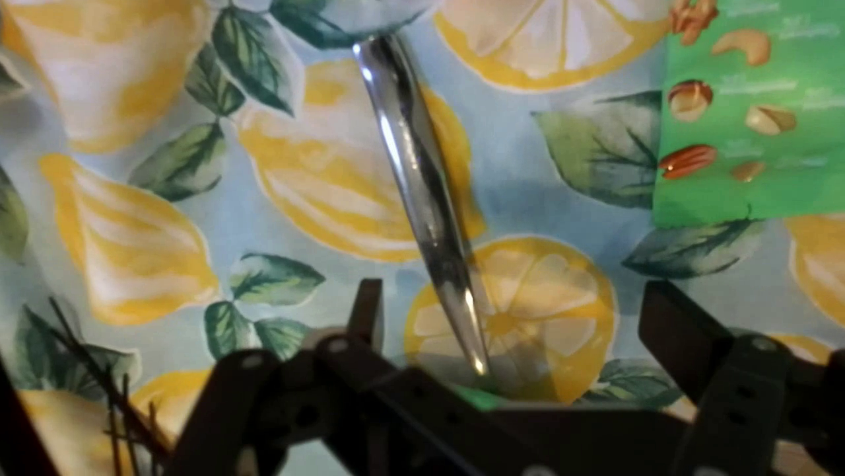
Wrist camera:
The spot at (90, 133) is 1.8 centimeters above the table.
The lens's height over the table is 15.7 centimeters.
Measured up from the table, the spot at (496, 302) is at 0.0 centimeters.
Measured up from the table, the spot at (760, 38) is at 1.6 centimeters.
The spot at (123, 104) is 1.5 centimeters above the table.
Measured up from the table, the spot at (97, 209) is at 1.5 centimeters.
